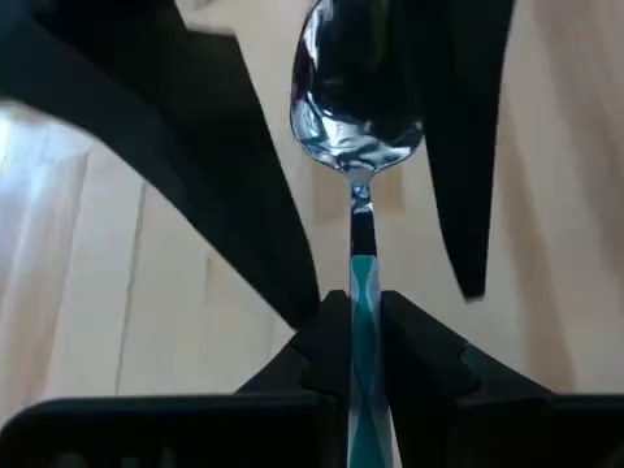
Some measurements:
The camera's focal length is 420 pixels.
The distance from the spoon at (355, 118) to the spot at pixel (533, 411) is 7.8 centimetres.
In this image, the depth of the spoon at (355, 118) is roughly 10.1 centimetres.
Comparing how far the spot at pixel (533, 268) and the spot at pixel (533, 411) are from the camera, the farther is the spot at pixel (533, 268).
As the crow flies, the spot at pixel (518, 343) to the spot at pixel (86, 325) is 18.9 centimetres.
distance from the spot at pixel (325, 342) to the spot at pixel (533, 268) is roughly 9.2 centimetres
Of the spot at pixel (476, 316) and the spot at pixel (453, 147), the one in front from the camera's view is the spot at pixel (453, 147).
